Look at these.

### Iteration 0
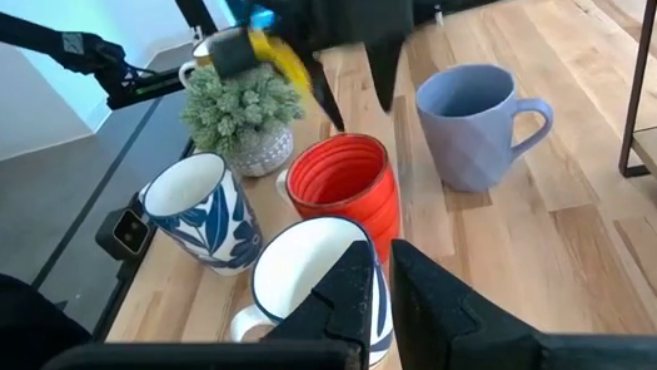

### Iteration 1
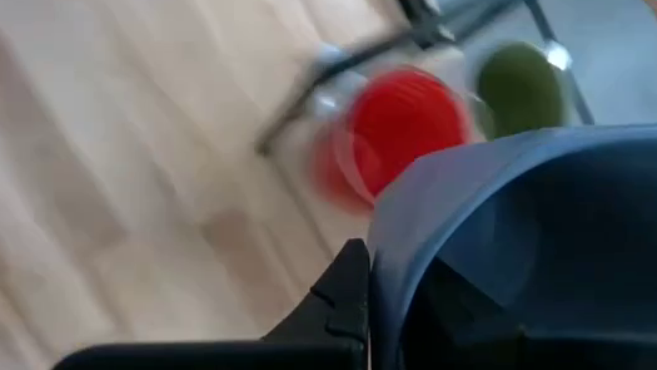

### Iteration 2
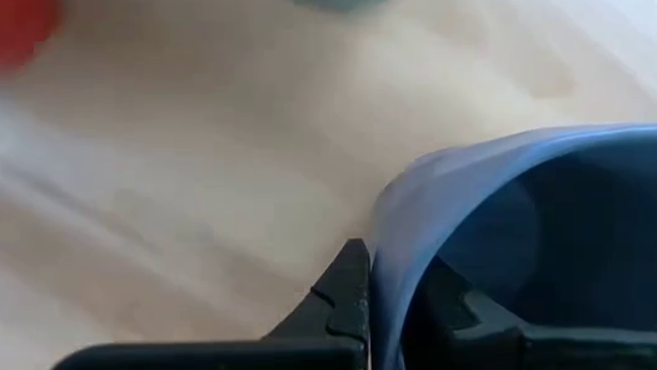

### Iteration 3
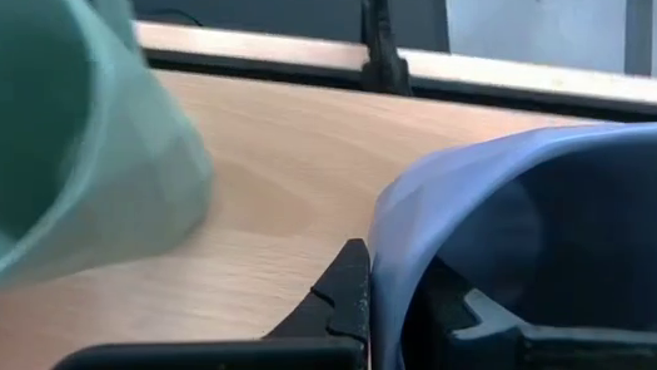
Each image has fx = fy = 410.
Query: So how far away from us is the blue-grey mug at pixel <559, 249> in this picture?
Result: 13 cm
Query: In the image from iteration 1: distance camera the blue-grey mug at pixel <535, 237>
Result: 14 cm
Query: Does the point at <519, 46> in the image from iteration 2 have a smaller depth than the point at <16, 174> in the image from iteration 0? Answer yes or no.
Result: Yes
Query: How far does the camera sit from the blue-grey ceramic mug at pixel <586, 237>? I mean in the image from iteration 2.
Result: 13 cm
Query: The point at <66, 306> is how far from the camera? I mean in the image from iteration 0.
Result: 182 cm
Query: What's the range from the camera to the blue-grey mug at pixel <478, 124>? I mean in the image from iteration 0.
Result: 34 cm
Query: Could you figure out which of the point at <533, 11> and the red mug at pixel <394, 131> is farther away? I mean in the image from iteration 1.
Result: The point at <533, 11>
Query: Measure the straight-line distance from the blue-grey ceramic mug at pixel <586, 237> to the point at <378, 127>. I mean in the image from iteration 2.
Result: 9 cm
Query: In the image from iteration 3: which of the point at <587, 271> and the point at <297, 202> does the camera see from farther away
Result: The point at <297, 202>
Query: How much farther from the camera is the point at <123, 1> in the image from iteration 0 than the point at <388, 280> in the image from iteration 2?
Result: 325 cm
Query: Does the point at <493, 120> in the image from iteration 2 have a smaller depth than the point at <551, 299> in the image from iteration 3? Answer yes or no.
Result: No
